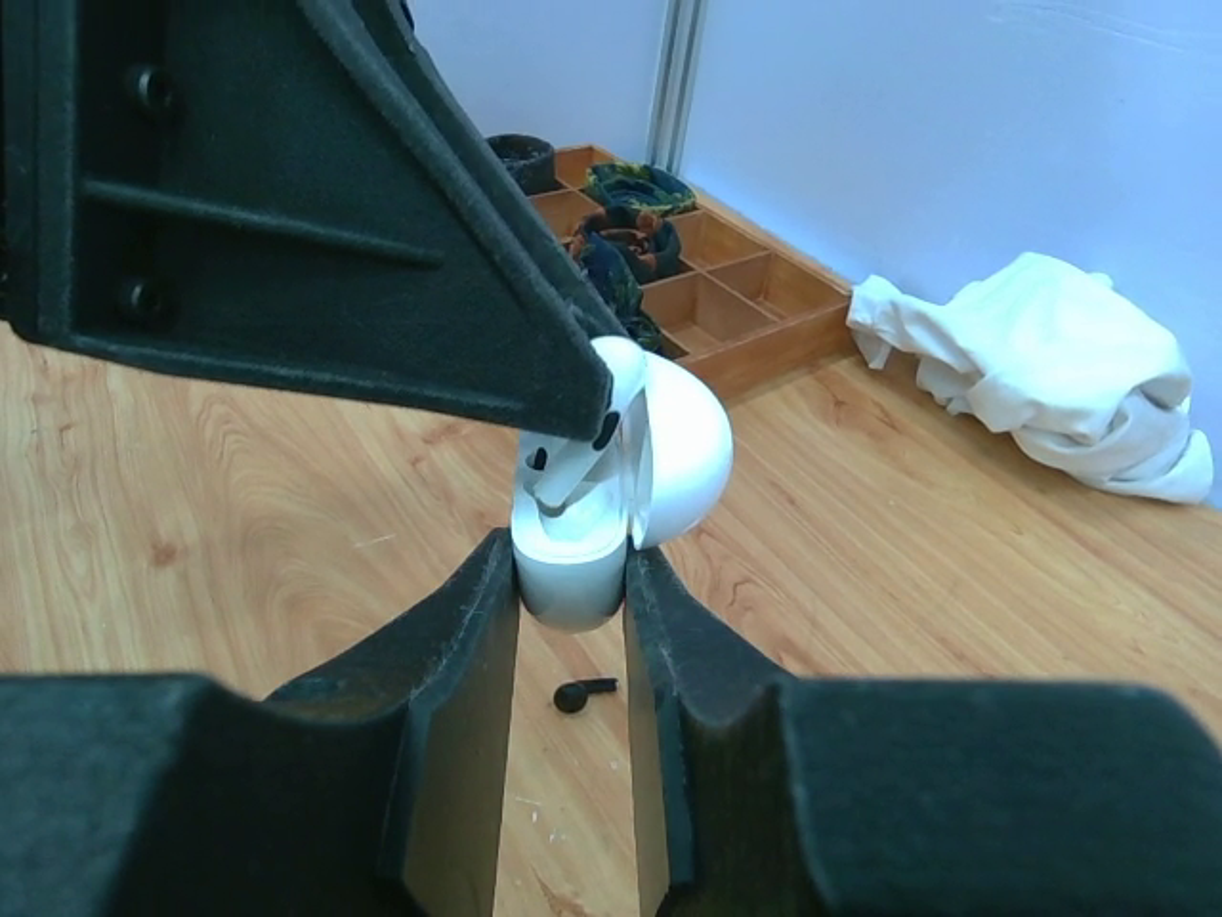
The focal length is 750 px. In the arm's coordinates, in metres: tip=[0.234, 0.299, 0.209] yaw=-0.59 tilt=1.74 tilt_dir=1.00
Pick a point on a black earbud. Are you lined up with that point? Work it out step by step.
Black earbud: at (569, 698)
Going straight down, the gripper lands at: (573, 551)
Error right in the picture ~ 0.014 m
Error up in the picture ~ 0.084 m (measured in the arm's xy plane; from this camera angle, the point appears below the landing spot)
Picture right, in the arm's axes = (cos(yaw), sin(yaw)) = (cos(-0.59), sin(-0.59)) = (0.831, -0.556)
Picture up, in the arm's axes = (-sin(yaw), cos(yaw)) = (0.556, 0.831)
Move = error right * picture right + error up * picture up = 0.014 * (0.831, -0.556) + 0.084 * (0.556, 0.831) = (0.058, 0.062) m
New position = tip + move = (0.234, 0.299) + (0.058, 0.062) = (0.292, 0.361) m
Length of the move = sqrt(0.058**2 + 0.062**2) = 0.085 m
Lined up (within 0.02 m)? 0.085 >= 0.02, so no
